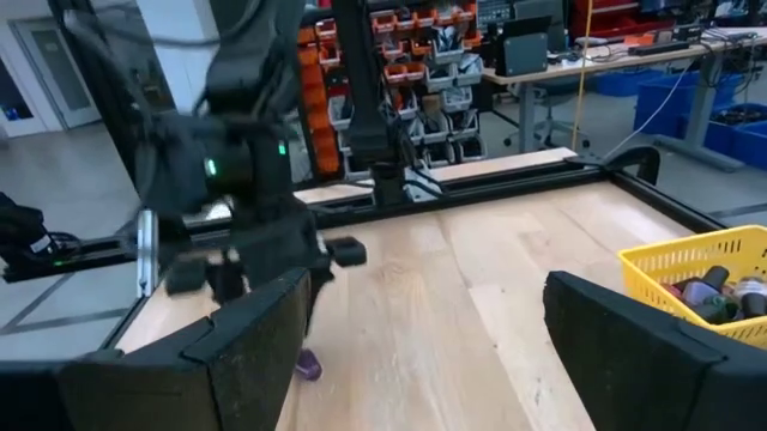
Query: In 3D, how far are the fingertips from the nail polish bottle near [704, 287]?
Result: The nail polish bottle near [704, 287] is 367 millimeters away.
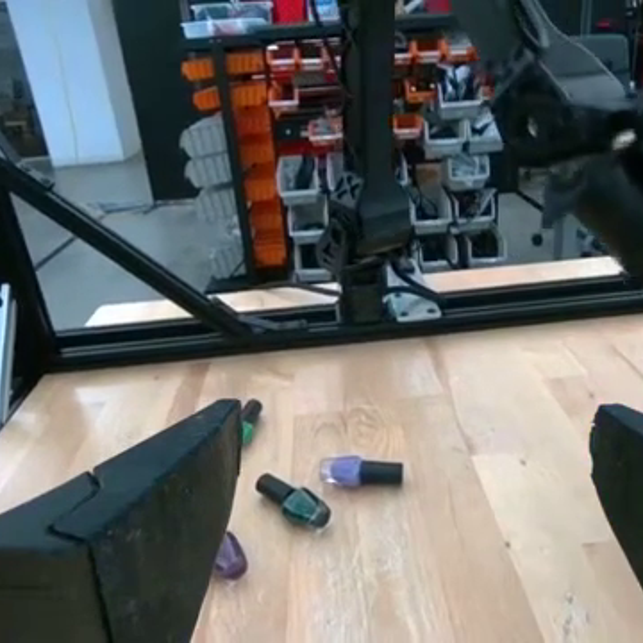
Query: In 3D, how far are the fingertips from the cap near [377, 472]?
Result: The cap near [377, 472] is 329 millimeters away.
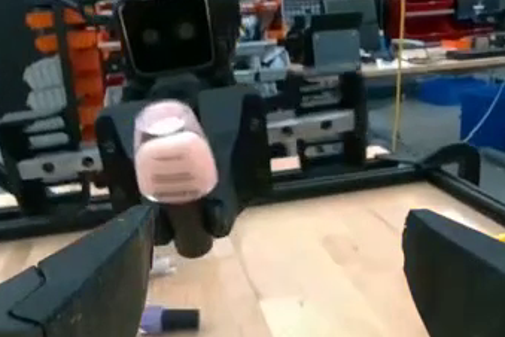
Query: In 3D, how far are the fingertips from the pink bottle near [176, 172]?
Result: The pink bottle near [176, 172] is 49 millimeters away.
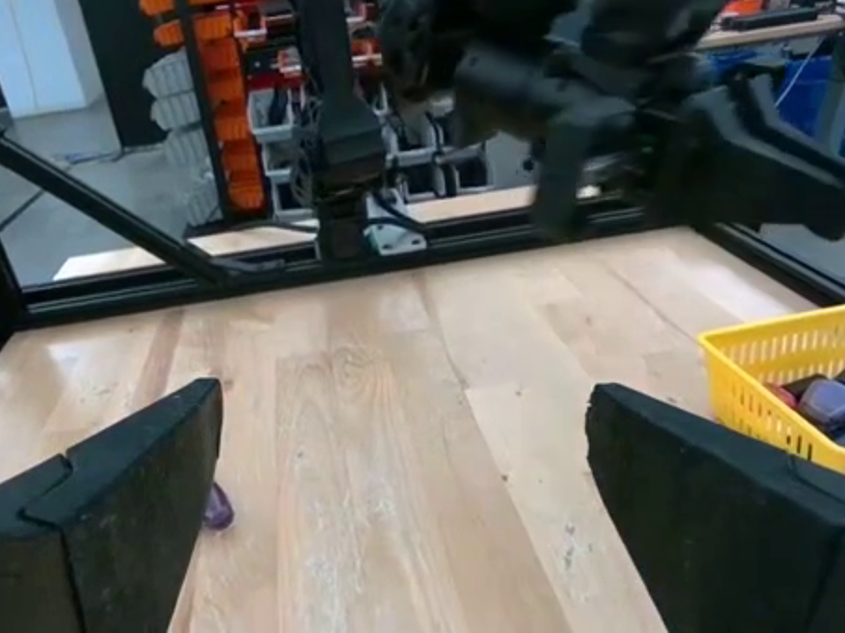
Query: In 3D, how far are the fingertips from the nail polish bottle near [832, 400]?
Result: The nail polish bottle near [832, 400] is 360 millimeters away.
